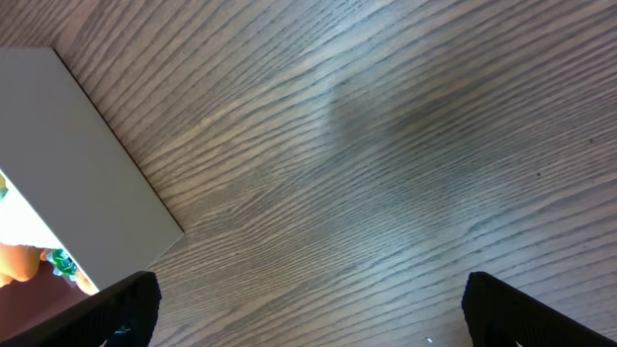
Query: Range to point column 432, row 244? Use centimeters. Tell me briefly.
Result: That's 24.4cm.
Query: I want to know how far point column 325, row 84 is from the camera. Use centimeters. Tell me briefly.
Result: 22.0cm from the camera.
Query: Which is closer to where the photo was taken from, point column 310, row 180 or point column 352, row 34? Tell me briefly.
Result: Point column 352, row 34 is closer to the camera.
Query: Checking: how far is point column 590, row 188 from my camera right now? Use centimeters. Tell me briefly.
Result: The depth is 20.5cm.
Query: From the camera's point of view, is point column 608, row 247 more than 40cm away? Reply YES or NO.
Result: NO
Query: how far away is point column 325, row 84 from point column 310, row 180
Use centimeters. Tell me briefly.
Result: That's roughly 7.3cm.
